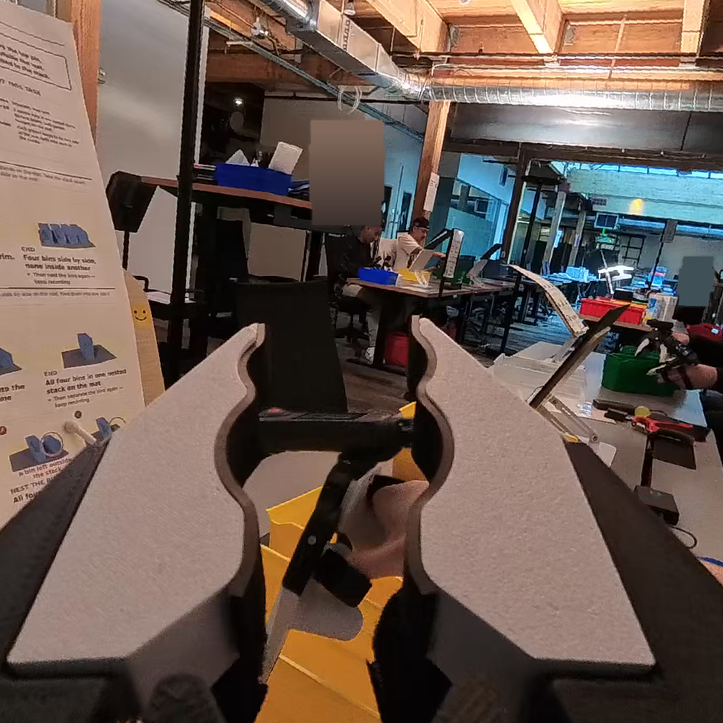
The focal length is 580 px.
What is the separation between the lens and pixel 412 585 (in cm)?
7.2

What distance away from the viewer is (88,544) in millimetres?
75

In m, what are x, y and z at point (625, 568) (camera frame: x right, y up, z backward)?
(0.033, -0.026, -0.073)

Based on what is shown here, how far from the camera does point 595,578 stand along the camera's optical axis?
0.236ft

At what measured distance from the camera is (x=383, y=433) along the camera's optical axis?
406 millimetres

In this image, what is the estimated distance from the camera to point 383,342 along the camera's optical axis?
498.5 cm

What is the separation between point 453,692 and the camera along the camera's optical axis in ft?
0.194

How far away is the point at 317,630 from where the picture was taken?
378 millimetres

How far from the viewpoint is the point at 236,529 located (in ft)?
0.255

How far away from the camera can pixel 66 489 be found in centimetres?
8.4

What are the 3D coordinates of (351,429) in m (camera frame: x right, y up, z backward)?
(-0.007, -0.050, -0.411)
